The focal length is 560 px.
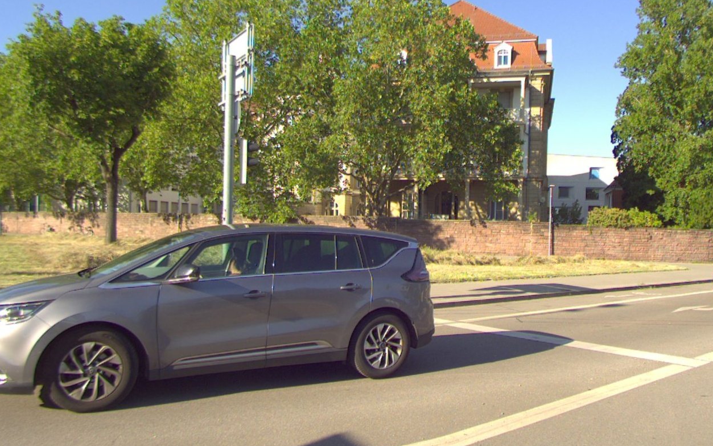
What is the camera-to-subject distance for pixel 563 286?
16.8 metres

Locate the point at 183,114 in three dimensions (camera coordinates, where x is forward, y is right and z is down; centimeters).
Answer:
(3955, -1178, -716)

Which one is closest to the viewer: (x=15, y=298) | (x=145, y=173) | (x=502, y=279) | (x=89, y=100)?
(x=15, y=298)

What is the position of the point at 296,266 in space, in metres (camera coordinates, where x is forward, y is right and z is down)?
(5.87, -0.62, 0.43)

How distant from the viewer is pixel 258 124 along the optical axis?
136ft

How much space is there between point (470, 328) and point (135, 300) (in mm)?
5977

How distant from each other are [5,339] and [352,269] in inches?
125

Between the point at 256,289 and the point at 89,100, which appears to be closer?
the point at 256,289

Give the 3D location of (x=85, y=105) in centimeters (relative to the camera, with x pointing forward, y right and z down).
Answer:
(2376, -1102, -458)

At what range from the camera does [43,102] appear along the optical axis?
23.1m

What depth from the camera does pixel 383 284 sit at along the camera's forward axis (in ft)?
20.4

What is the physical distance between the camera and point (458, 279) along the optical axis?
17313 millimetres

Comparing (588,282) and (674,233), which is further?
(674,233)

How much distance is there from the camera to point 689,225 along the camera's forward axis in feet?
146

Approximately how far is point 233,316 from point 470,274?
1343 cm

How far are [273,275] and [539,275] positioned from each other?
52.3 feet

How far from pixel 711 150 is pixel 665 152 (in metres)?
4.70

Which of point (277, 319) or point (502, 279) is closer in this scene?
point (277, 319)

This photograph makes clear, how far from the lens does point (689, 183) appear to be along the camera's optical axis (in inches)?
1578

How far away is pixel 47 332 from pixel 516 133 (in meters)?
38.5

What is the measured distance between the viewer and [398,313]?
20.8 ft

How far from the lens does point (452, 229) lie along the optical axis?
125 ft

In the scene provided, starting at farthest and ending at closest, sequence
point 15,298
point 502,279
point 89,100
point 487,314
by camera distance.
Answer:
point 89,100
point 502,279
point 487,314
point 15,298
